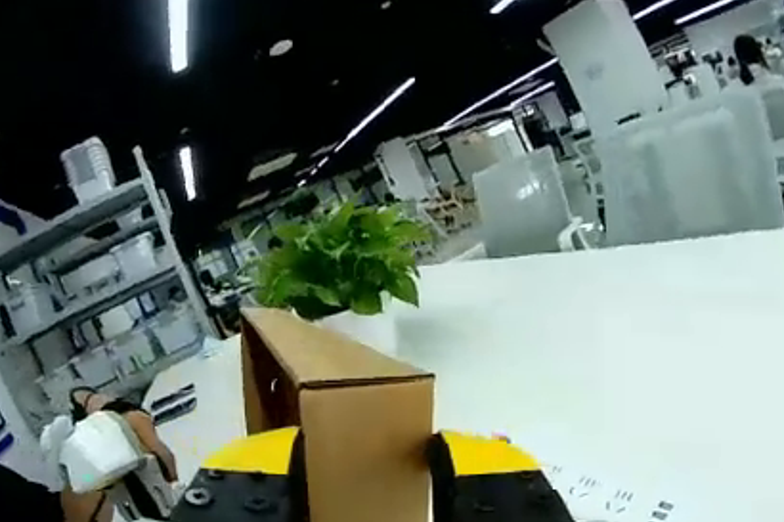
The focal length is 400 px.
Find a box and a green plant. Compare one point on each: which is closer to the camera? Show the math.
Box: pixel (358, 406), depth ≈ 10.3 cm
Green plant: pixel (350, 255), depth ≈ 72.5 cm
Depths: 10.3 < 72.5
Closer to the camera: box
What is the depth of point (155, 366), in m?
2.222
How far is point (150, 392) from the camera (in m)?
1.345
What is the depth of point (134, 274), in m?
2.354
